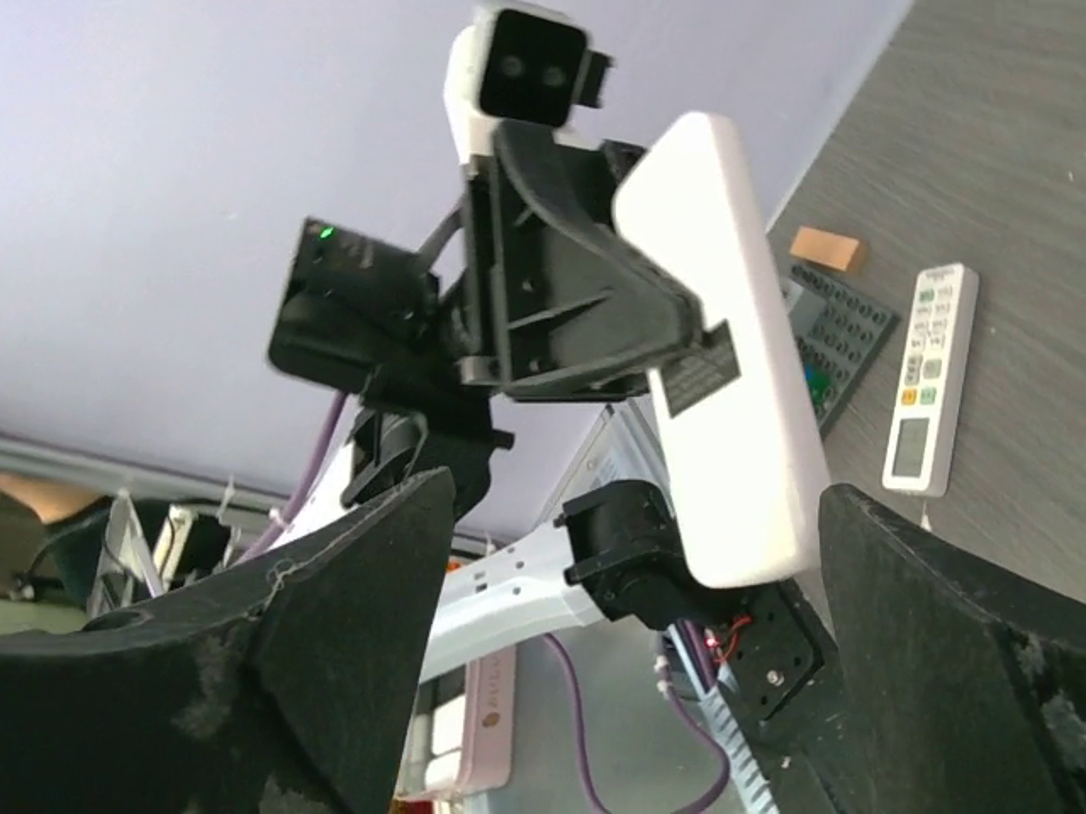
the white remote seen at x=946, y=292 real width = 0.04 m
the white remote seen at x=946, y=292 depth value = 0.47 m
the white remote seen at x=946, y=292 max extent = 0.15 m
